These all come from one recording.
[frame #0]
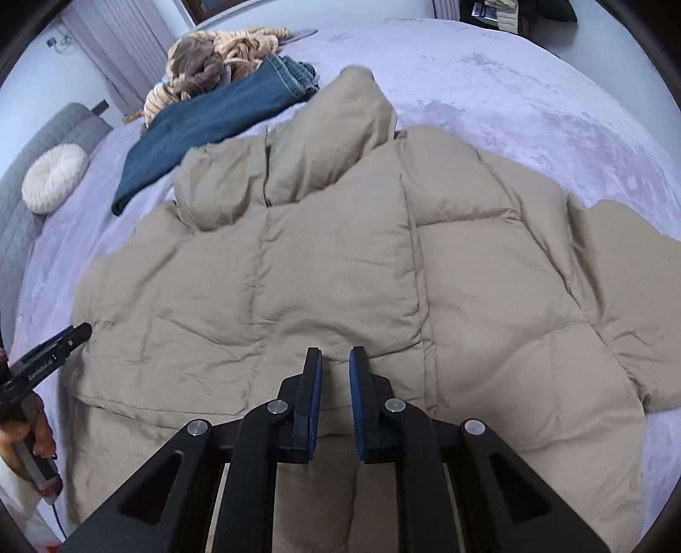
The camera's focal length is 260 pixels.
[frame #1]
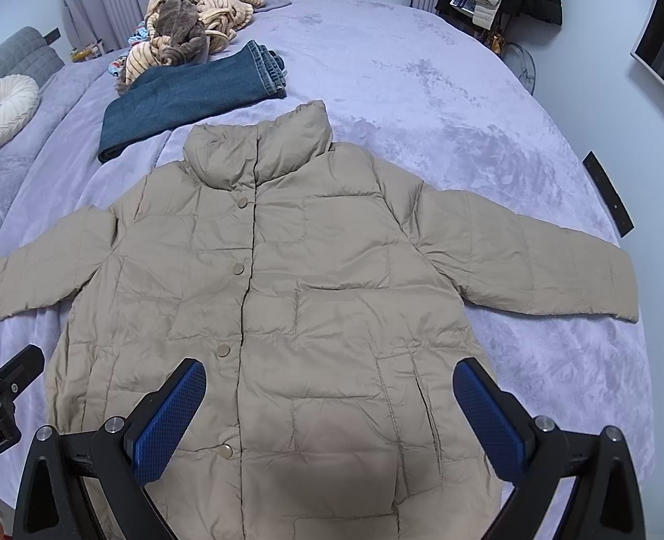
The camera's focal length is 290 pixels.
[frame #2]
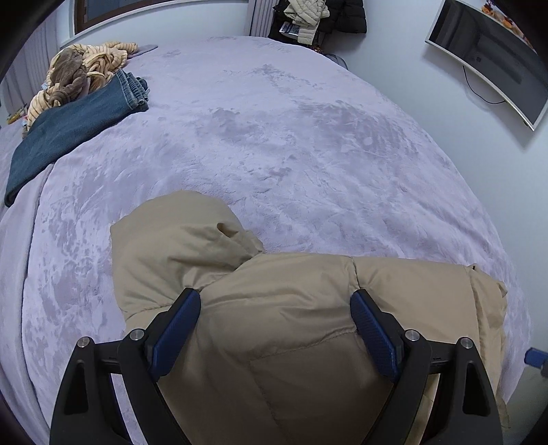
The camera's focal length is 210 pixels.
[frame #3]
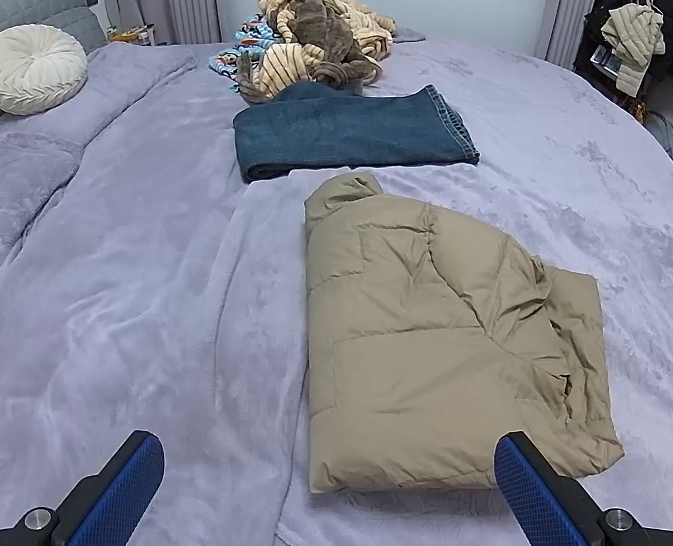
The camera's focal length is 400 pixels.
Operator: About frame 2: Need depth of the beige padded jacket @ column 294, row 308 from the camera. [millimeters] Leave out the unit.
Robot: 113
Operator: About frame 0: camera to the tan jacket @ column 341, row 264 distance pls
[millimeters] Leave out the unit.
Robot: 139
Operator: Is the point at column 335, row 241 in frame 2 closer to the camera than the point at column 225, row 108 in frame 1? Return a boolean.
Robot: True
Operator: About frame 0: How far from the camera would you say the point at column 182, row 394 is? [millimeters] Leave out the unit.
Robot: 133
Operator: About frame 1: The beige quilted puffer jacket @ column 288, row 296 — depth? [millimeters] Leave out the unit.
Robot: 319
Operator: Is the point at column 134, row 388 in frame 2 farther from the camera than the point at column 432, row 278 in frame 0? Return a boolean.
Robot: False
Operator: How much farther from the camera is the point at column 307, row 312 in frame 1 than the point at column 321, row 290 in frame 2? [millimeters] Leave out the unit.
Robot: 186
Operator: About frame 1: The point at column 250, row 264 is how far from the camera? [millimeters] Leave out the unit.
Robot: 347
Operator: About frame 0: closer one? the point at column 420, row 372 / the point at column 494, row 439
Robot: point at column 494, row 439
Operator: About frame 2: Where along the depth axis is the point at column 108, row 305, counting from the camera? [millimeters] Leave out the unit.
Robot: 156
